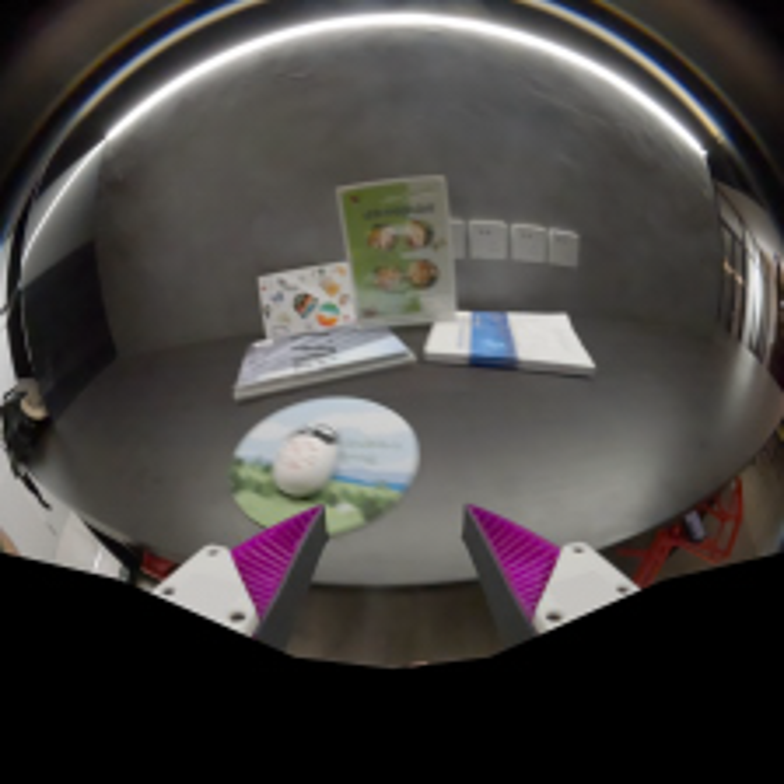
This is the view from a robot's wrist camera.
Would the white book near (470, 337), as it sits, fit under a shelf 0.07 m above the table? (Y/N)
Y
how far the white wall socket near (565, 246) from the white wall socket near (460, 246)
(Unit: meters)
about 0.28 m
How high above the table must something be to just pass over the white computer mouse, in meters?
about 0.04 m
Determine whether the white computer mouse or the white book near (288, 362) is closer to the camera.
the white computer mouse
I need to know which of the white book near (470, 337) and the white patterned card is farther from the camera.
the white patterned card
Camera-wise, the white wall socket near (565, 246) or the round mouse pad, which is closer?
the round mouse pad
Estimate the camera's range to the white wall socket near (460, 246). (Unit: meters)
about 0.62 m
